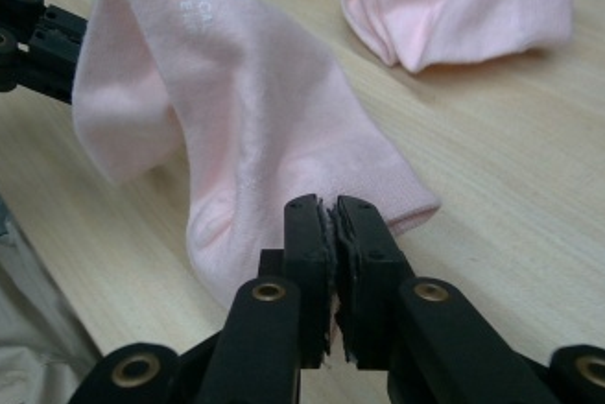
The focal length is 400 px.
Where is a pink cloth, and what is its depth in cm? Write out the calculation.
Pixel: (427, 24)
Endpoints: (353, 27), (570, 27)
Apparent span = 570 - 353 = 217 px
Physical span: about 8.5 cm
Depth = focal length * physical span / apparent span = 400 * 8.5 / 217 = 15.7 cm
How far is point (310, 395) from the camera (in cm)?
12.9
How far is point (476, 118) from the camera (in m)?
0.159
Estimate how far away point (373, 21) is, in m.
0.177
